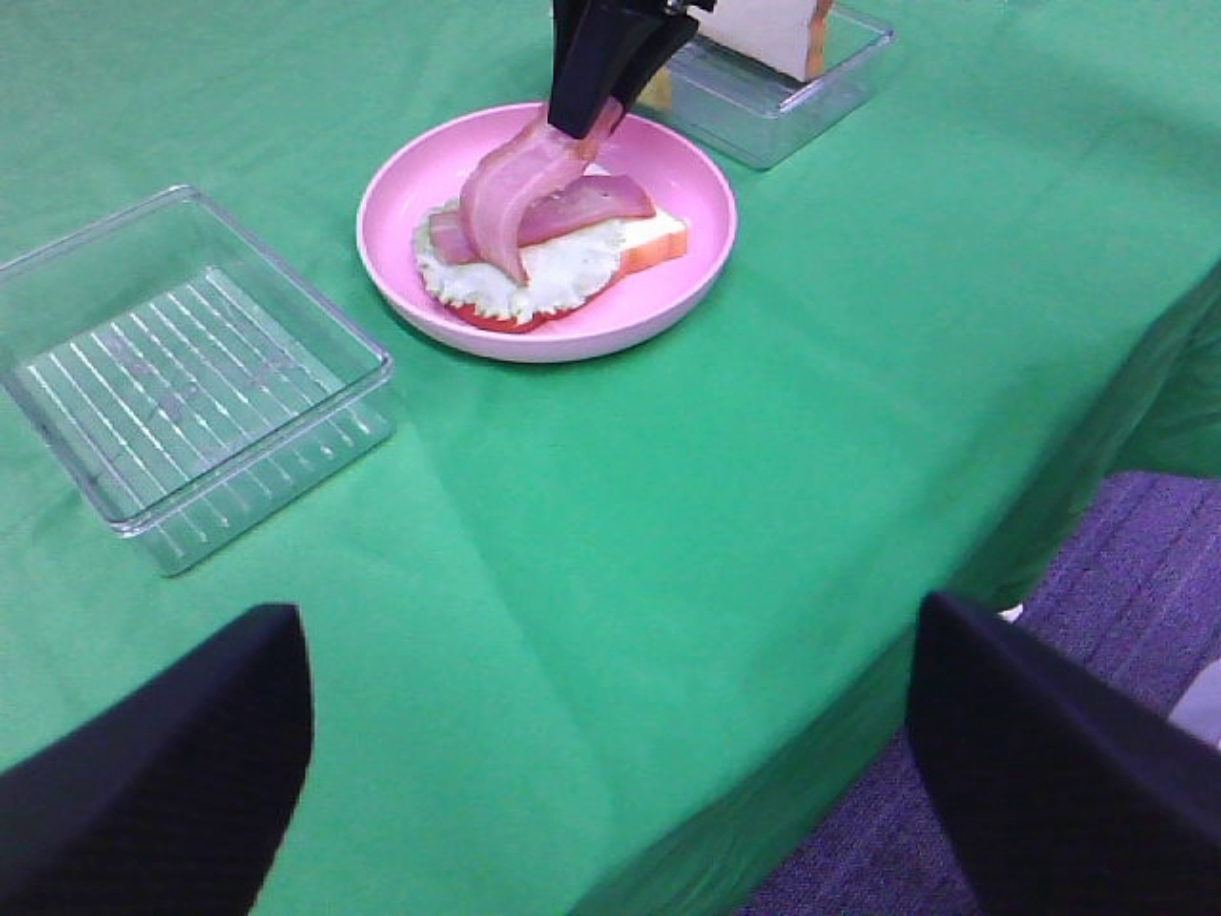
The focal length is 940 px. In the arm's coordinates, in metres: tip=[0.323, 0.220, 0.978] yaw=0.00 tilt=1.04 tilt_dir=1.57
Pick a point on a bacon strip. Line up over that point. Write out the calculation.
Bacon strip: pixel (540, 161)
Going straight down, the gripper lands: below the image
Error right in the image ≈ -0.029 m
Error up in the image ≈ 0.346 m
Image right, in the arm's axes = (cos(yaw), sin(yaw)) = (cos(0.00), sin(0.00)) = (1.000, 0.000)
Image up, in the arm's axes = (-sin(yaw), cos(yaw)) = (0.000, 1.000)
Move = error right × image right + error up × image up = -0.029 × (1.000, 0.000) + 0.346 × (0.000, 1.000) = (-0.029, 0.346) m
Target = tip + move = (0.323, 0.220) + (-0.029, 0.346) = (0.294, 0.566) m
Distance to move = √((-0.029)² + 0.346²) = 0.347 m
Lined up before the move (within 0.02 m)? 0.347 ≥ 0.02, so no
